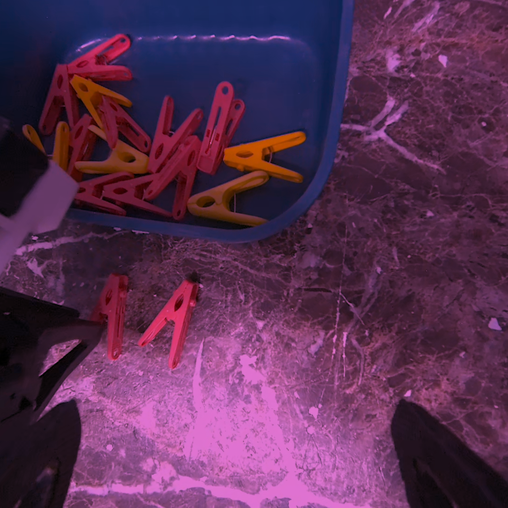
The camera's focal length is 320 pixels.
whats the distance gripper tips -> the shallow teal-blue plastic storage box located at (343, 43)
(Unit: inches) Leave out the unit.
6.3

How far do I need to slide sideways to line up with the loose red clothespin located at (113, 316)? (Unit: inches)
3.5 left

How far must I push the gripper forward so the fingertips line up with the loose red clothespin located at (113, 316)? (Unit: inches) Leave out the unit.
4.5

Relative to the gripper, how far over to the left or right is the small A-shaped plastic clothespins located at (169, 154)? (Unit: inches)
1.9 left

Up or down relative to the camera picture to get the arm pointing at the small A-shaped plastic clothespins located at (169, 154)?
up

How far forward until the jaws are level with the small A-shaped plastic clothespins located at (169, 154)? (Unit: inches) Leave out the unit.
6.6

